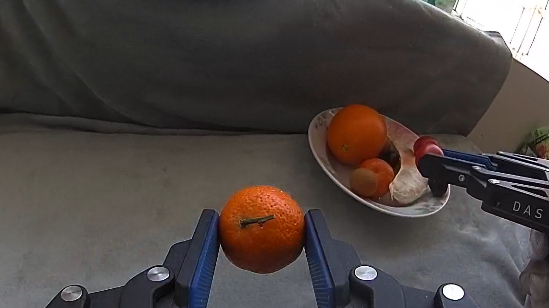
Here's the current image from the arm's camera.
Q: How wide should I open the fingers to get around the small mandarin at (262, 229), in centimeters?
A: About 3.2 centimeters, judging by the image.
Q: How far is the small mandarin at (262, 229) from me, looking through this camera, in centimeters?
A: Depth: 10.4 centimeters.
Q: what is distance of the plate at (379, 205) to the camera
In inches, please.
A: 10.3 inches.
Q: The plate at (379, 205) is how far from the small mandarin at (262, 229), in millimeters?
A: Around 195 millimeters, point to point.
